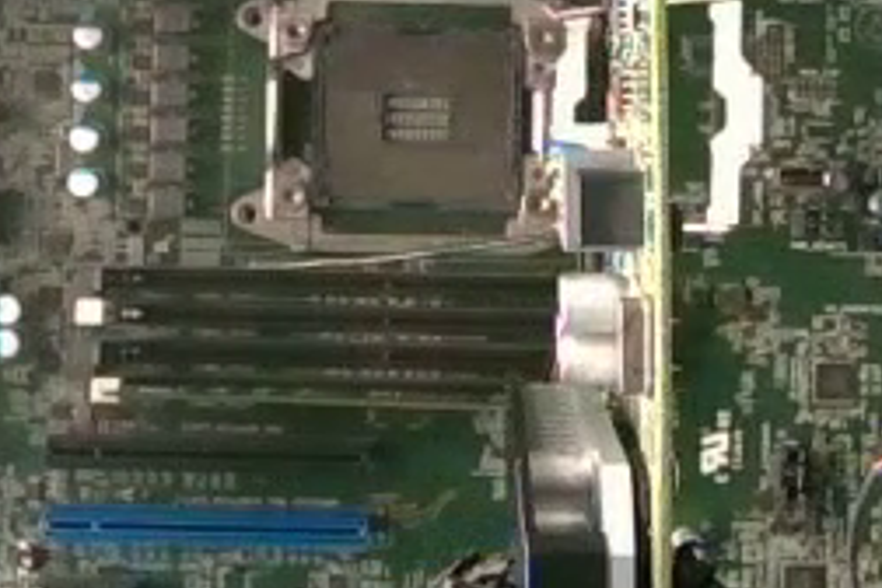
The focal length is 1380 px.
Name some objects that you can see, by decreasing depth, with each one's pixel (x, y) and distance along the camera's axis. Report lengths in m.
black memory slot: [341, 453], 0.389 m
blue expansion slot: [162, 526], 0.387 m
black memory slot: [145, 386], 0.385 m

